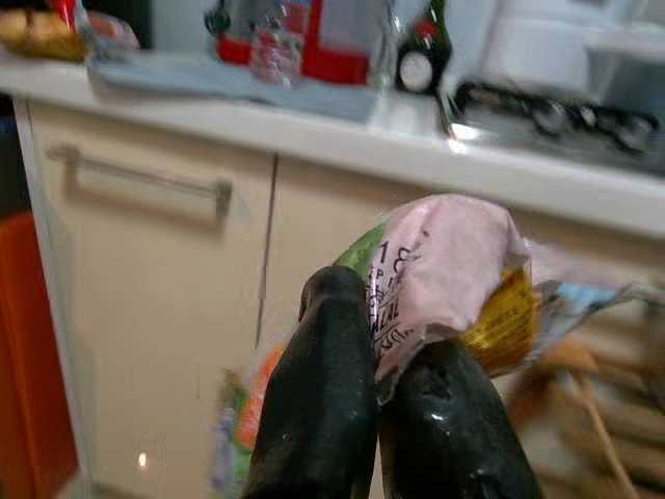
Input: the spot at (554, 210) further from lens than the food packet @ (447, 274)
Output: Yes.
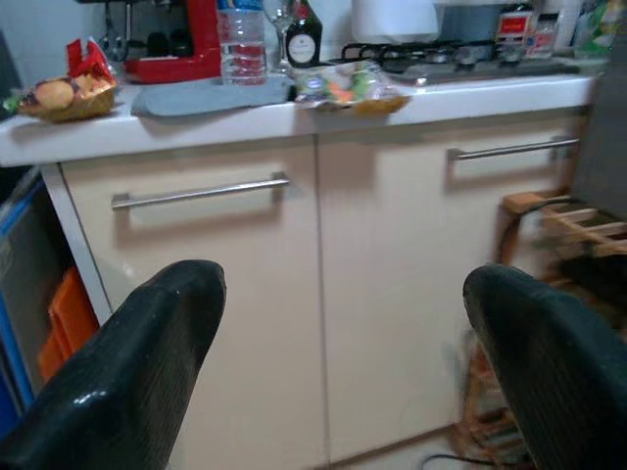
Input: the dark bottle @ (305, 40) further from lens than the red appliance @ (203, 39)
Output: Yes.
